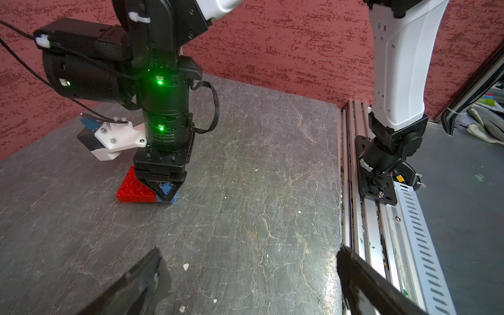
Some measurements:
> Would the gripper still be short of the red lego brick after advancing 0.1 m in the direction it points? (yes/no)
yes
> Is the red lego brick sitting left or right of the fingertips?
left
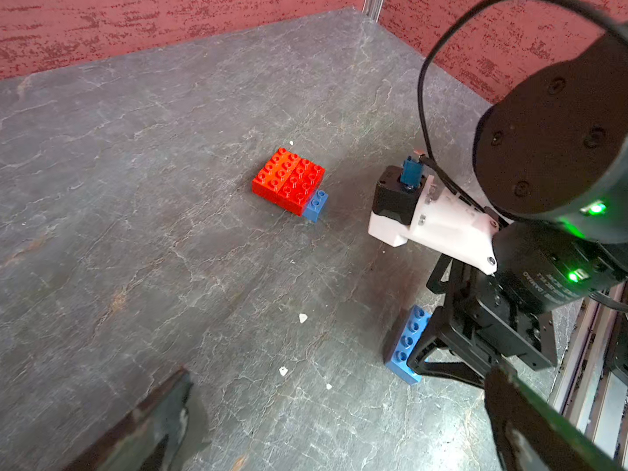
> Would the gripper still be short of the blue lego brick at [315, 204] after advancing 0.36 m in the direction it points? (yes/no)
no
> Is the blue lego brick at [315, 204] sitting left or right of the fingertips?
left
